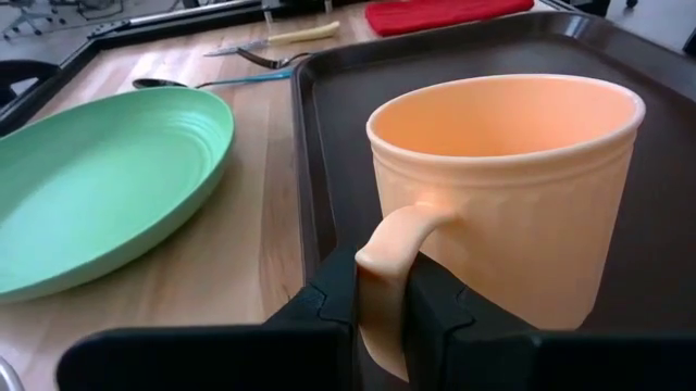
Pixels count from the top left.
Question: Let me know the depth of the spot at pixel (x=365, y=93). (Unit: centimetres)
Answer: 38.6

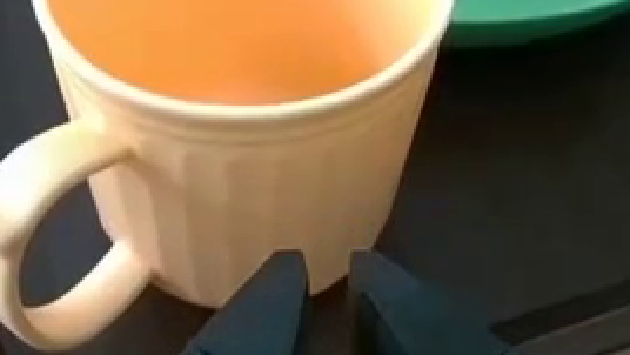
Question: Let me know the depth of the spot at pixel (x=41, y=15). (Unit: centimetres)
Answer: 14.4

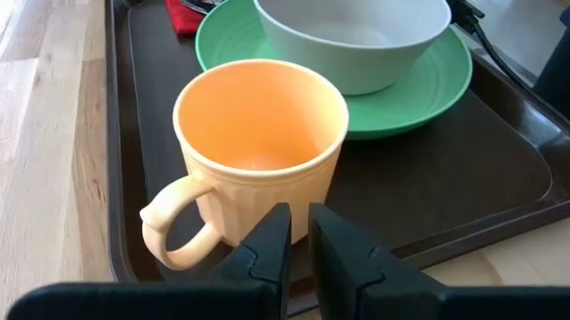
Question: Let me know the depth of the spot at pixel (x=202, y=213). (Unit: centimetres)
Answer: 18.9

